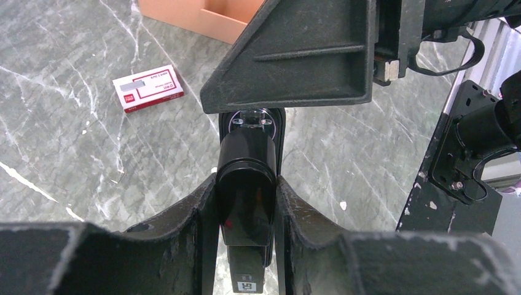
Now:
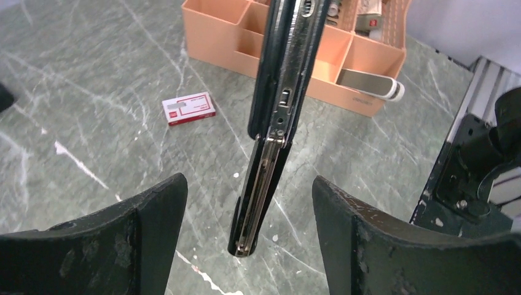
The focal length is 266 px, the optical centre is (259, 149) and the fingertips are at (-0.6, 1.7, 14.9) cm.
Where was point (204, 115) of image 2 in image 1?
[169, 97]
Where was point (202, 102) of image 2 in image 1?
[165, 79]
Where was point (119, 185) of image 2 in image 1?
[69, 195]
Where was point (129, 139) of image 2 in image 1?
[75, 134]
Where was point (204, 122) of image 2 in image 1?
[170, 105]
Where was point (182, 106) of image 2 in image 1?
[140, 85]
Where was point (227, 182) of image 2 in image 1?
[203, 179]
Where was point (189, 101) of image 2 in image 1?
[149, 79]
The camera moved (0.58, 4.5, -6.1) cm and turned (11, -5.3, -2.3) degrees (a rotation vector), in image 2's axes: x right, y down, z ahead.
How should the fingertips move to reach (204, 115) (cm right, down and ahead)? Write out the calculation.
Same point in image 1: (169, 97)
Lens distortion: small
With the camera's turn undone = (169, 97) rotated by (-11, 5.3, 2.3) degrees = (198, 146)
Shift in y = 146 - 115 = 31 px
Pixels from centre = 146 - 149 = -3 px
Depth = (focal length * move down - pixels from centre * move ahead) / shift = (266 * 4.5 - (-3) * (-6.1)) / 31 = (1197 - 18.3) / 31 = 1178.7 / 31 = 38.0 cm
Right of the camera = (x - centre x) * depth / focal length = (204 - 259) * 38.0 / 266 = -7.9 cm
Down from the camera = (y - centre y) * depth / focal length = (115 - 149) * 38.0 / 266 = -4.9 cm
From the fingertips = (right, down, depth) - fingertips = (-7.9, -4.9, 38.0) - (-0.6, 1.7, 14.9) = (-7.3, -6.6, 23.1) cm
Between the fingers? no
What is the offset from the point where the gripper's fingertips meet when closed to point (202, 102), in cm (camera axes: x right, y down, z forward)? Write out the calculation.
Same point in image 1: (165, 79)
Lens distortion: small
With the camera's turn undone = (165, 79) rotated by (-11, 5.3, 2.3) degrees = (196, 130)
Shift in y = 130 - 102 = 28 px
Pixels from centre = 130 - 149 = -19 px
Depth = (focal length * move down - pixels from centre * move ahead) / shift = (266 * 4.5 - (-19) * (-6.1)) / 28 = (1197 - 115.9) / 28 = 1081.1 / 28 = 38.6 cm
Right of the camera = (x - centre x) * depth / focal length = (202 - 259) * 38.6 / 266 = -8.3 cm
Down from the camera = (y - centre y) * depth / focal length = (102 - 149) * 38.6 / 266 = -6.8 cm
From the fingertips = (right, down, depth) - fingertips = (-8.3, -6.8, 38.6) - (-0.6, 1.7, 14.9) = (-7.7, -8.5, 23.7) cm
Between the fingers? no
